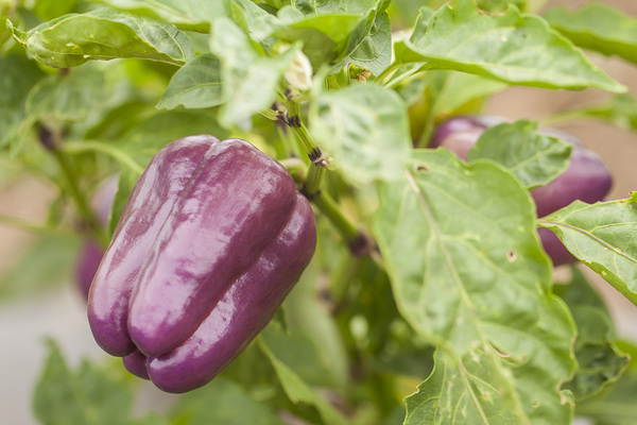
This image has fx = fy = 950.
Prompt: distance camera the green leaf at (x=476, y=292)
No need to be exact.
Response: It's 13 in away.

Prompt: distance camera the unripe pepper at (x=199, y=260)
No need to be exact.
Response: It's 13 in away.

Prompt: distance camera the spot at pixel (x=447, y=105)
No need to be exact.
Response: It's 19 in away.

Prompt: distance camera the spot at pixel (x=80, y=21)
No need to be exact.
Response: It's 14 in away.

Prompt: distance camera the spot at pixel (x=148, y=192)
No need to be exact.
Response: It's 14 in away.

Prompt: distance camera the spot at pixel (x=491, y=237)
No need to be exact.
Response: It's 13 in away.

